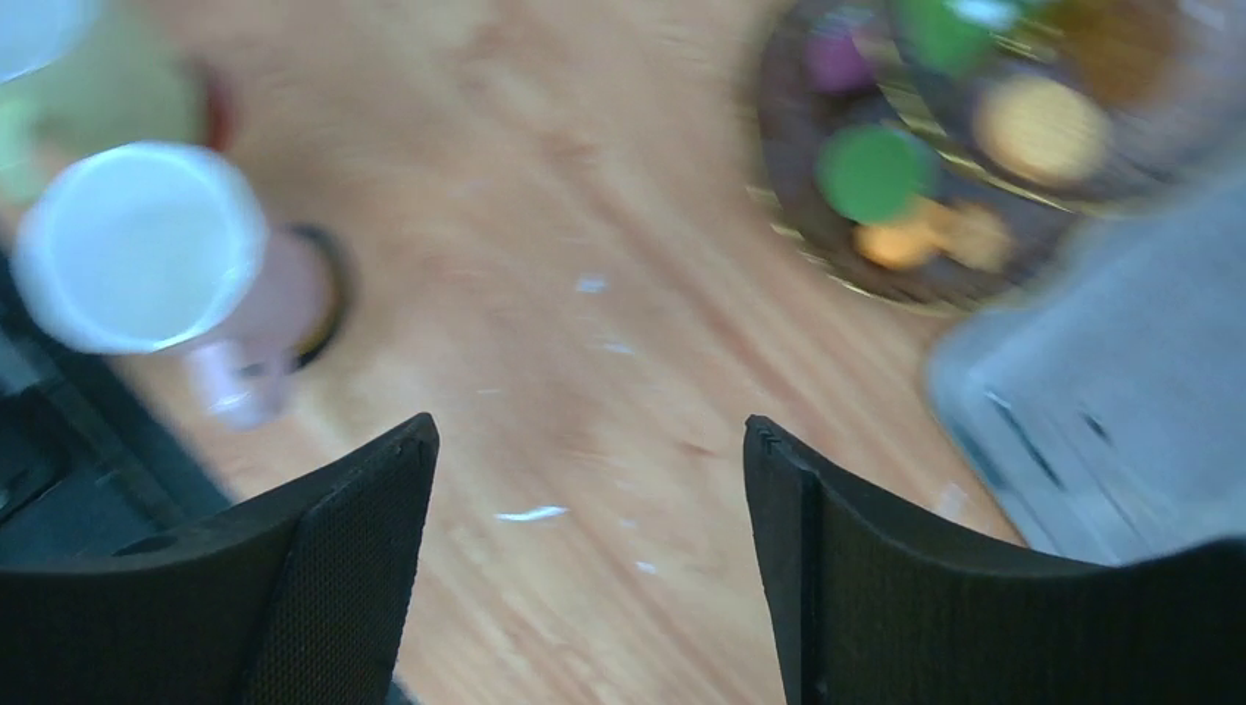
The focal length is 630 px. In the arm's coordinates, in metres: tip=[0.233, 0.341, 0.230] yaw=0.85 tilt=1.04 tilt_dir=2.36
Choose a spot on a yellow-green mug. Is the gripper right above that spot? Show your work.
Yellow-green mug: pixel (102, 88)
Going straight down, the gripper lands at: (569, 448)
Error right in the picture ≈ -0.222 m
Error up in the picture ≈ 0.163 m
Picture right, in the arm's axes = (cos(yaw), sin(yaw)) = (cos(0.85), sin(0.85)) = (0.660, 0.751)
Picture up, in the arm's axes = (-sin(yaw), cos(yaw)) = (-0.751, 0.660)
Move = error right × picture right + error up × picture up = -0.222 × (0.660, 0.751) + 0.163 × (-0.751, 0.660) = (-0.269, -0.059) m
Target = tip + move = (0.233, 0.341) + (-0.269, -0.059) = (-0.036, 0.282) m
Length of the move = √((-0.269)² + (-0.059)²) = 0.275 m
Lined up (within 0.02 m)? 0.275 ≥ 0.02, so no
